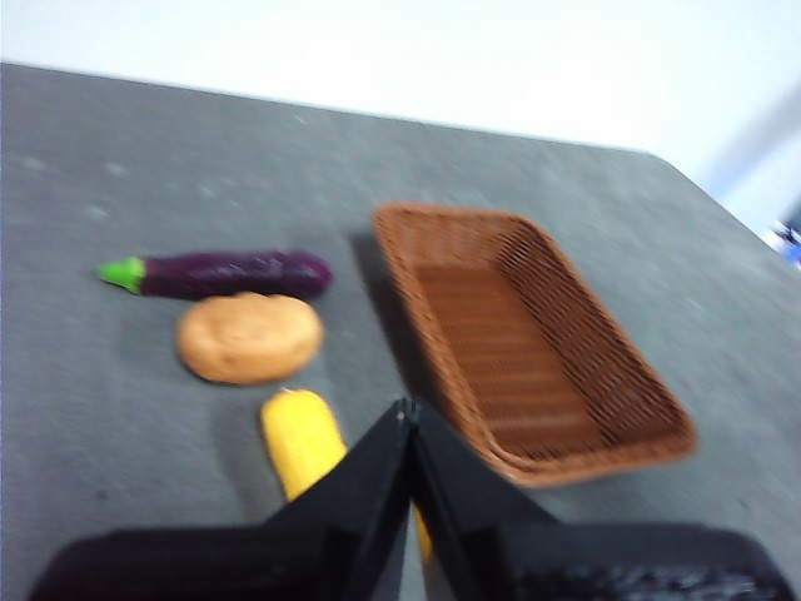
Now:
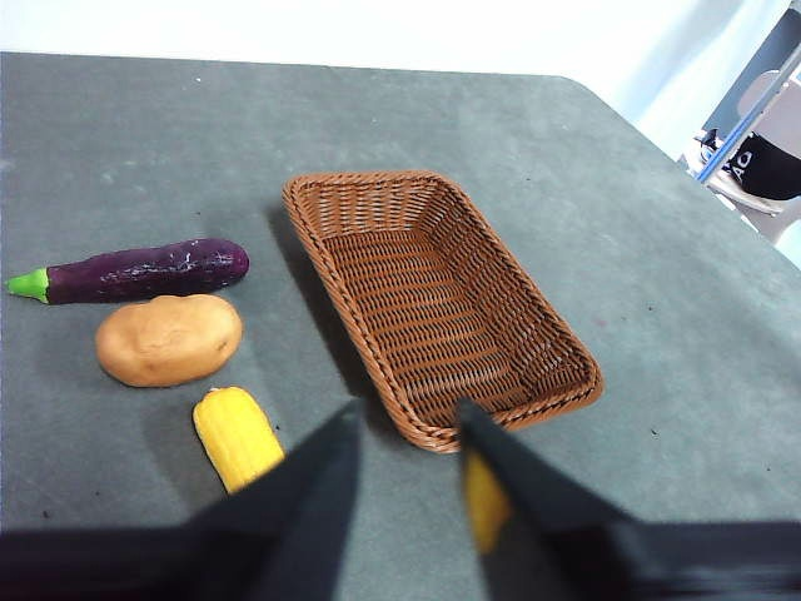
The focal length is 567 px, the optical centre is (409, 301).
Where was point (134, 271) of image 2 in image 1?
[223, 269]
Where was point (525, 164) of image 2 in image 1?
[607, 225]
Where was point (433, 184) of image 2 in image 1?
[519, 226]
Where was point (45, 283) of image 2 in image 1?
[136, 272]
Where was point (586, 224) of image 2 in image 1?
[671, 288]
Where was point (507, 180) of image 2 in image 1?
[589, 238]
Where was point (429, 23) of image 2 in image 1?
[519, 87]
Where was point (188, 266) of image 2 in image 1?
[275, 272]
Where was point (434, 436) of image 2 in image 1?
[514, 465]
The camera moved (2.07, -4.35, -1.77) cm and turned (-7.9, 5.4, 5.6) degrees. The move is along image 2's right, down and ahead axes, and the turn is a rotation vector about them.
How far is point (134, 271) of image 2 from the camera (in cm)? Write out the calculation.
In image 1: (223, 269)
Lens distortion: small
Corrected for the turn = (223, 269) rotated by (7.9, -5.4, -5.6) degrees = (152, 209)
Disparity in y = 209 - 271 = -62 px
Pixels from centre = 209 - 301 = -92 px
Depth = (focal length * move down - pixels from centre * move ahead) / disparity = (567 * (-4.35) - (-92) * (-1.77)) / (-62) = (-2466.45 - 162.84) / (-62) = -2629.29 / (-62) = 42.4 cm
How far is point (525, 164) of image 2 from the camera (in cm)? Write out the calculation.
In image 1: (607, 225)
Lens distortion: small
Corrected for the turn = (607, 225) rotated by (7.9, -5.4, -5.6) degrees = (542, 130)
Disparity in y = 130 - 164 = -34 px
Pixels from centre = 130 - 301 = -171 px
Depth = (focal length * move down - pixels from centre * move ahead) / disparity = (567 * (-4.35) - (-171) * (-1.77)) / (-34) = (-2466.45 - 302.67) / (-34) = -2769.12 / (-34) = 81.4 cm
